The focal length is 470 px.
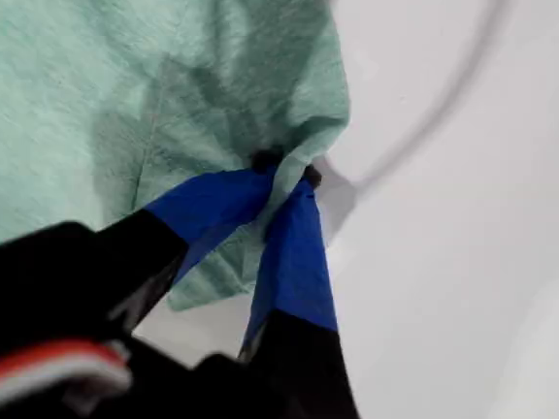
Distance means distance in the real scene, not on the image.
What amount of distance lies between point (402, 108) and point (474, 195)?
0.136ft

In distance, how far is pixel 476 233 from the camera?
0.578 ft

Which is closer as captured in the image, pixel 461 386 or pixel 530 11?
pixel 530 11

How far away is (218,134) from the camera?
15.7 centimetres

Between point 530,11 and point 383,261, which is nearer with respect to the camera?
point 530,11

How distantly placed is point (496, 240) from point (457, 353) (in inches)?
2.38

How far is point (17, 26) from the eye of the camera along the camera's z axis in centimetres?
16.5

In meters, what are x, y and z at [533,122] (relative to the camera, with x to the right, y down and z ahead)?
(0.081, -0.028, 0.152)

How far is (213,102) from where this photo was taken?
0.154m

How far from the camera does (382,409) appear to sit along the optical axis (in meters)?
0.235

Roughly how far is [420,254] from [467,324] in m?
0.040

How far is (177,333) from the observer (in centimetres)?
23.4

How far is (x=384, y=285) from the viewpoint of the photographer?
7.71 inches

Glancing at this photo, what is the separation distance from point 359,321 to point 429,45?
0.387ft

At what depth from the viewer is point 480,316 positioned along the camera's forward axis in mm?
195

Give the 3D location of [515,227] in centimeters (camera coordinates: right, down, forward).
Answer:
(8.5, 0.6, 17.2)

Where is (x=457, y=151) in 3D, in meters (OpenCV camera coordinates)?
(0.060, -0.020, 0.161)

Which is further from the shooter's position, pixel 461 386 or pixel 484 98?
pixel 461 386

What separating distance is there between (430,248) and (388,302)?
3.2cm

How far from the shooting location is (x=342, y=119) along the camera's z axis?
5.86 inches

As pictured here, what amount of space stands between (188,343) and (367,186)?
4.91 inches
